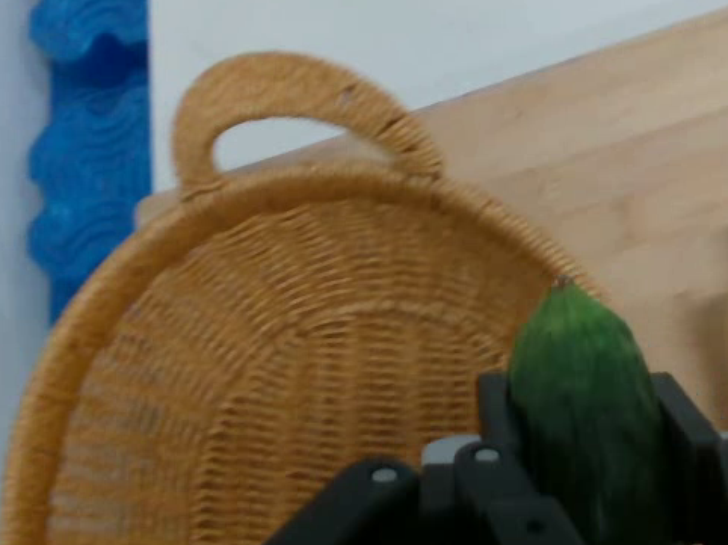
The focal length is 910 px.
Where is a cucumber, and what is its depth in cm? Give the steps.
Location: (579, 382)
Edges: (526, 440), (659, 412)
Size in pixels = sqrt((659 - 526)^2 + (440 - 412)^2) = 136 px
Physical size ≈ 2.5 cm
Depth = focal length * physical size / size in pixels = 910 * 2.5 / 136 = 16.7 cm
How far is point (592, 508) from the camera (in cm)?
16.2
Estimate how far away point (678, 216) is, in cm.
38.6
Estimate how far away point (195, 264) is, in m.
0.394
